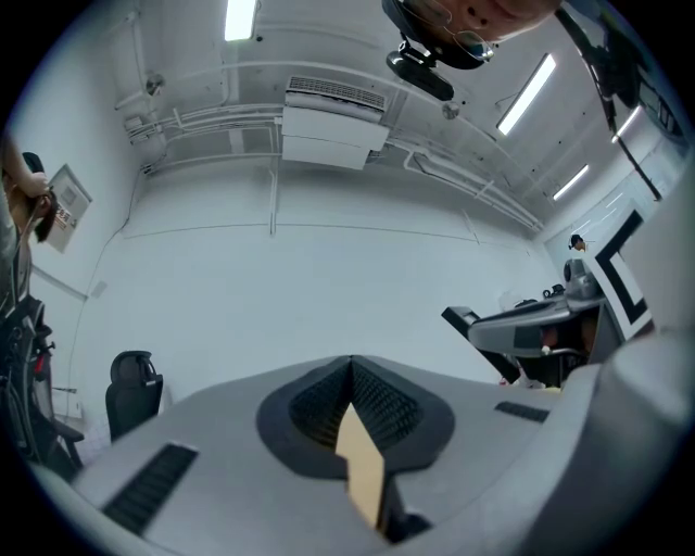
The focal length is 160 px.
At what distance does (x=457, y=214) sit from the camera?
1876 mm

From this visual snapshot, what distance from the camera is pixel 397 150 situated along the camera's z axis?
154.3cm

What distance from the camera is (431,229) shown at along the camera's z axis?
1.56m

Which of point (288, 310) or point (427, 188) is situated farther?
point (427, 188)

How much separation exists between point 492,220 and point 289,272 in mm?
3258

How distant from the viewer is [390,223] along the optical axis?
1.43 m

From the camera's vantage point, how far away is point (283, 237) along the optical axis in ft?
3.62

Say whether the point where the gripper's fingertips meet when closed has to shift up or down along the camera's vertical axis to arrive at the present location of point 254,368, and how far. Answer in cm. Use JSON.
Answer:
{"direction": "down", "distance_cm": 43.6}

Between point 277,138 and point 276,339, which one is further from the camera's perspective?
point 277,138

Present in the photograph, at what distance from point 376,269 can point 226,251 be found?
1.06 m

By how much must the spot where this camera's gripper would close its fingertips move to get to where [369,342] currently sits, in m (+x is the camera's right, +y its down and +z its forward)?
(0.119, 0.345, 0.856)

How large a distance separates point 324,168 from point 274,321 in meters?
1.58

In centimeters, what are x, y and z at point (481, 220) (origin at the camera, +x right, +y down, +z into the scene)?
(204.5, -88.6, 205.3)

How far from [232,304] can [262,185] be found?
3.514ft

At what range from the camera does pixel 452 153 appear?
1.58m

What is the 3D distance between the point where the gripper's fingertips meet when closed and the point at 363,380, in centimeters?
2.1

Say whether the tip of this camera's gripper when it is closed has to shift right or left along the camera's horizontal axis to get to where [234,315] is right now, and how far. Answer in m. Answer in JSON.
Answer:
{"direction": "left", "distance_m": 0.673}

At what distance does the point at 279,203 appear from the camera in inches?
47.95

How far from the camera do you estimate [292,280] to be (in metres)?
1.00

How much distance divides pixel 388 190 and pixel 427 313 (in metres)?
1.33

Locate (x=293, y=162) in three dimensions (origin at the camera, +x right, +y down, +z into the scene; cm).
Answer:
(-58.9, -123.4, 148.2)

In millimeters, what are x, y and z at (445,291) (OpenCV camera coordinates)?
(826, 115, 1283)

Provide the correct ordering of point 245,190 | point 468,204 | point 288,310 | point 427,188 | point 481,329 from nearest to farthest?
point 481,329 < point 288,310 < point 245,190 < point 427,188 < point 468,204

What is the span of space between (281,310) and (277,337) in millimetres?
158

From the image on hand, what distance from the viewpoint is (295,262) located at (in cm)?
105.3

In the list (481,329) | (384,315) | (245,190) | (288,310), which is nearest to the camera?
(481,329)

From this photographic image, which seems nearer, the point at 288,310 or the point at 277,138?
the point at 288,310
